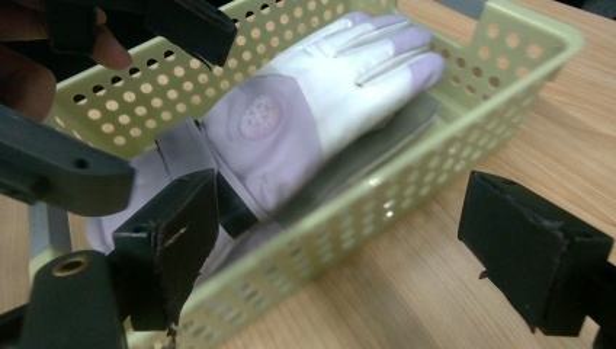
measured depth of the point at column 278, row 37 - 11.6 inches
depth offset the point at column 304, row 32 relative to the point at column 71, row 147 - 8.7 inches
the point at column 180, row 226 range from camera - 2.8 inches
the point at column 183, row 252 z-depth - 2.8 inches
which farther the point at column 153, row 293 or the point at column 161, row 137 - the point at column 161, row 137
